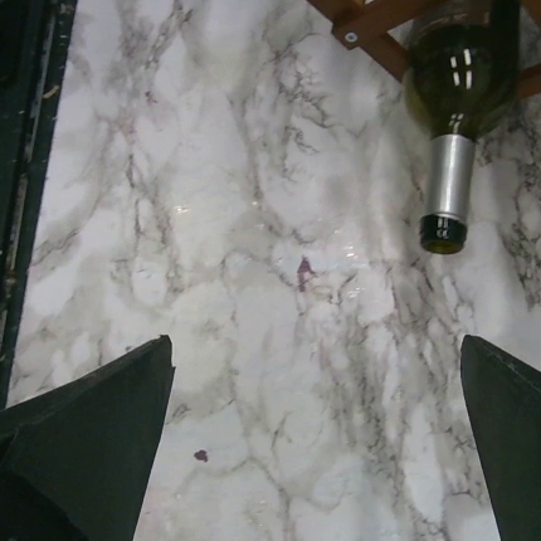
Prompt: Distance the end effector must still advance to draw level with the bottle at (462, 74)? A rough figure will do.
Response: 8 inches

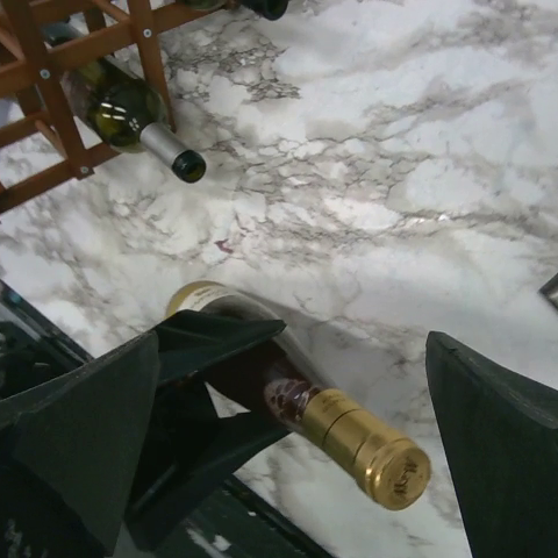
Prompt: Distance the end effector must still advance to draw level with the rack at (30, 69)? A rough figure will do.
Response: 12 inches

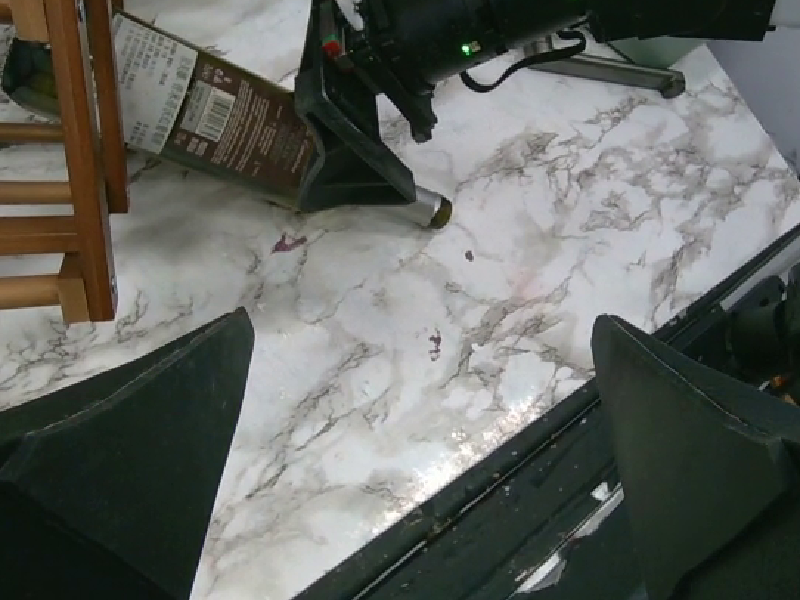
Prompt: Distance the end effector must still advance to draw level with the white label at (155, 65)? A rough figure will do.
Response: 8 inches

